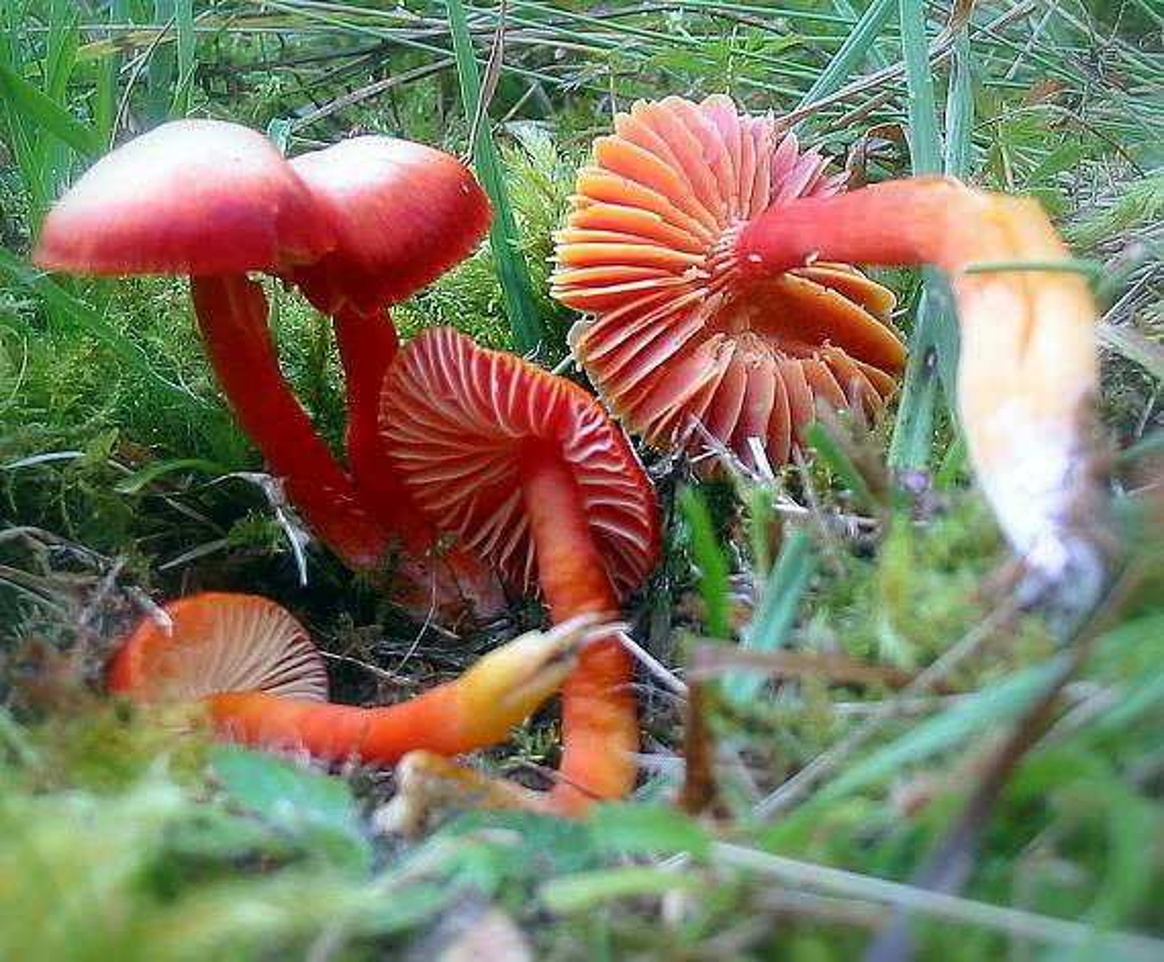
[request] In the real world, how wide is the mushroom stem at pixel x=995, y=354 (cm)? Format: JSON
[reply] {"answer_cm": 1.4}
[request] Ignore everything else; how wide is the mushroom at pixel x=309, y=244 (cm)? Format: JSON
[reply] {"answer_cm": 3.2}
[request] In the real world, how wide is the orange mushroom cap at pixel x=703, y=293 (cm)? Format: JSON
[reply] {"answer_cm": 3.6}
[request] Length of the mushroom at pixel x=309, y=244 (cm)? Format: JSON
[reply] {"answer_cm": 5.9}
[request] Need the closer of the mushroom at pixel x=309, y=244 and the orange mushroom cap at pixel x=703, y=293 to the camera. Format: JSON
[reply] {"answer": "mushroom"}
